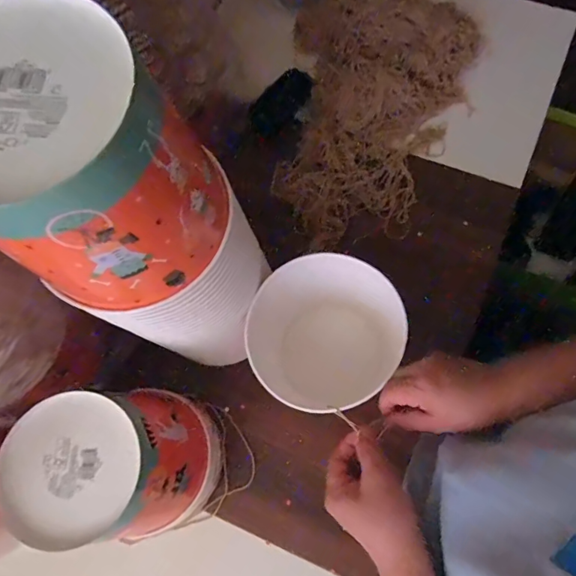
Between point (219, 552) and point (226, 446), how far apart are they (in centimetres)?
12.0

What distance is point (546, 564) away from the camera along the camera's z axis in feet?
0.674

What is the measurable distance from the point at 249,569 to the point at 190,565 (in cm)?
6.9

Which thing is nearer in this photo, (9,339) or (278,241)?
(9,339)

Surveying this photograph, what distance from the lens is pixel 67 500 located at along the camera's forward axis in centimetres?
37.9

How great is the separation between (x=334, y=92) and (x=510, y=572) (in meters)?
0.597

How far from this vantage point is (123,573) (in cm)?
50.2

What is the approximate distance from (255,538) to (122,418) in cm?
24.2

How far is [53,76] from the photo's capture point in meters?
0.241

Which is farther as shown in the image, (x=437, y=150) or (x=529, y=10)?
(x=529, y=10)

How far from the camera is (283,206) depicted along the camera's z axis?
598 millimetres

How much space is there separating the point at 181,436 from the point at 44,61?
341 millimetres

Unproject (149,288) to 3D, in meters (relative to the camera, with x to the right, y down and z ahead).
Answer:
(-0.098, 0.001, 0.313)

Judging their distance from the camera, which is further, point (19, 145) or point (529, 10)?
point (529, 10)

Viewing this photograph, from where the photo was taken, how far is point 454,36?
2.124ft

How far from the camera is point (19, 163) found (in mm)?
226

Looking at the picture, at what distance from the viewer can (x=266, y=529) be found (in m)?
0.485

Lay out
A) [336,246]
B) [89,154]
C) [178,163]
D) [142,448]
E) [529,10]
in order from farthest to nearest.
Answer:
[529,10], [336,246], [142,448], [178,163], [89,154]

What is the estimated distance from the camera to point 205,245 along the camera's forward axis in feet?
1.064

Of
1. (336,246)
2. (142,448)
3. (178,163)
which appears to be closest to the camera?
(178,163)

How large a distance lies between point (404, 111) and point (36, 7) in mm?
496

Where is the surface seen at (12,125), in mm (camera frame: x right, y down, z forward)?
(-140, -82, 236)

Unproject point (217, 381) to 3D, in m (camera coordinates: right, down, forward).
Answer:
(-0.089, 0.123, 0.554)
